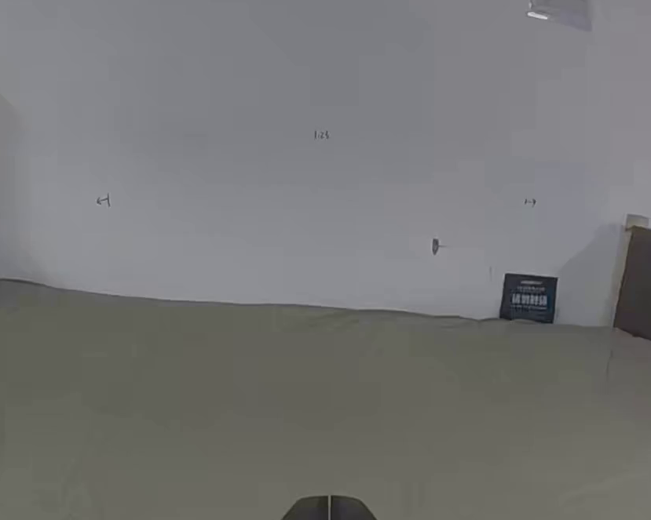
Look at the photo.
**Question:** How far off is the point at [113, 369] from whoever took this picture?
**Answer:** Roughly 0.709 metres

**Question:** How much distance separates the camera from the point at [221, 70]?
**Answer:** Roughly 1.159 metres

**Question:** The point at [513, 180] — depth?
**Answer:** Roughly 1.198 metres

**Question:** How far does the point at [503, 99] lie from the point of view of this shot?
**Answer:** Roughly 1.157 metres

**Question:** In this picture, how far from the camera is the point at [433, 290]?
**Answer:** Roughly 1.255 metres

